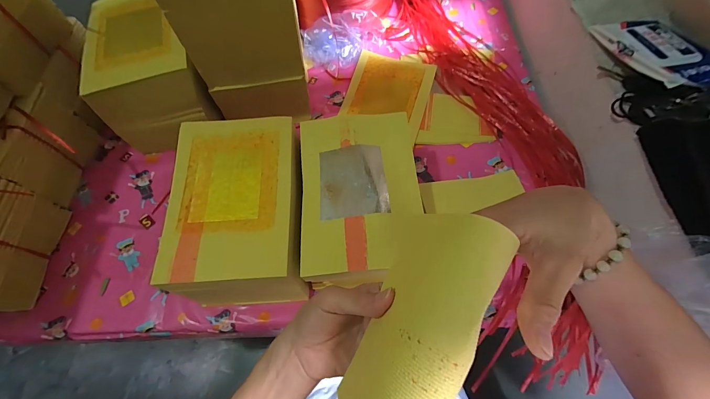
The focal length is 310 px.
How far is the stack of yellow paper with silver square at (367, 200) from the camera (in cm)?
39.4
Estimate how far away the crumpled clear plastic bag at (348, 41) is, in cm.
65.4
